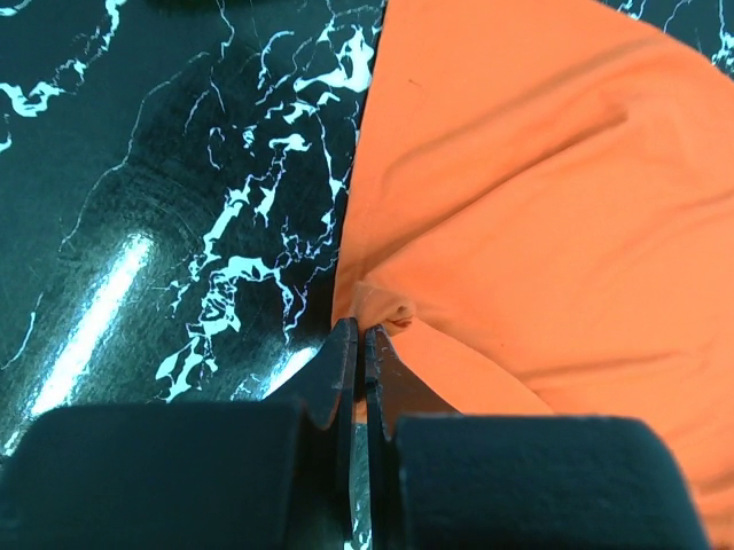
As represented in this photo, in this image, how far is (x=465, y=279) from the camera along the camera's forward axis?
294mm

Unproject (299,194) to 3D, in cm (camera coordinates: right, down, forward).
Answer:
(-4.0, -5.0, 26.1)

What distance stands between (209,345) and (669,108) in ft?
1.239

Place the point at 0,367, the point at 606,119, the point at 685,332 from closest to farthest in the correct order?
1. the point at 0,367
2. the point at 606,119
3. the point at 685,332

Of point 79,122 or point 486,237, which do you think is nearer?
point 79,122

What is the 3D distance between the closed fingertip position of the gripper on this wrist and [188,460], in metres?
0.117

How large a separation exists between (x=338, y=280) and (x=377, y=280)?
2.4 centimetres

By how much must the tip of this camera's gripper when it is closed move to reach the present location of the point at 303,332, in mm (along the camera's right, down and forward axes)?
(-36, 12, 113)

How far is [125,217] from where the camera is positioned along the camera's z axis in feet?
0.762

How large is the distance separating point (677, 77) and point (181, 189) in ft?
1.238

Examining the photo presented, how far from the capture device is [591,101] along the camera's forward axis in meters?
0.324

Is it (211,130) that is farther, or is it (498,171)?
(498,171)

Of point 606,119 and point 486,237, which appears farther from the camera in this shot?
point 606,119

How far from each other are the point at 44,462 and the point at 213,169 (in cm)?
23.6

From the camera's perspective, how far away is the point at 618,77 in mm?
329

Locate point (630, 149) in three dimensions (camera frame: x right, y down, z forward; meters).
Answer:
(0.200, -0.099, 0.338)

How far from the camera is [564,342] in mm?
321

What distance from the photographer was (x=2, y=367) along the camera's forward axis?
21.6 cm

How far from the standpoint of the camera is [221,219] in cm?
24.8

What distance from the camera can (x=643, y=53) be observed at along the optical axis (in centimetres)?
33.2

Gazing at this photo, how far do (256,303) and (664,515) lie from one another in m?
0.240

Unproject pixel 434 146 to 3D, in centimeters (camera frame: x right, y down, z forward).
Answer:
(4.2, -8.6, 28.7)

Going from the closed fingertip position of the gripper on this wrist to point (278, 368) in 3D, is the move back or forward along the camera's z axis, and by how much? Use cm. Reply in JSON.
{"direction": "forward", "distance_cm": 10.9}

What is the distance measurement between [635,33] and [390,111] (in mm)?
213

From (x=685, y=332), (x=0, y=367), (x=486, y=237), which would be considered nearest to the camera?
(x=0, y=367)

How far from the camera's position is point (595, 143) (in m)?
0.326

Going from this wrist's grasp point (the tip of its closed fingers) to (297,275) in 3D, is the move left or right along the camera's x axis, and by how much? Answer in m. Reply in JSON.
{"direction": "left", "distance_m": 0.040}
